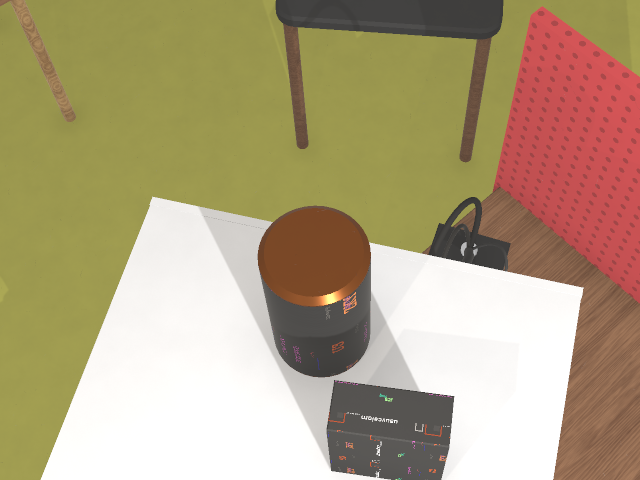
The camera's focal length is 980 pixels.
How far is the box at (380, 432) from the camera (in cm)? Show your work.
Actual size ≈ 6.9 cm
Endpoints: (327, 425), (449, 441)
Size in the image = √((449 − 327)² + (441 − 425)²) = 123 px
Distance from the camera = focal length × actual size ÷ size in the image = 980 × 6.9 ÷ 123 = 55.0 cm
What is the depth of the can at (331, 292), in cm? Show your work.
Actual size ≈ 6.4 cm
Endpoints: (264, 292), (370, 292)
Size in the image = 370 − 264 = 106 px
Distance from the camera = focal length × actual size ÷ size in the image = 980 × 6.4 ÷ 106 = 59.2 cm
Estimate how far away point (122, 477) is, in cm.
63.0
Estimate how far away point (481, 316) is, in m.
0.673
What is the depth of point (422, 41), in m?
2.426
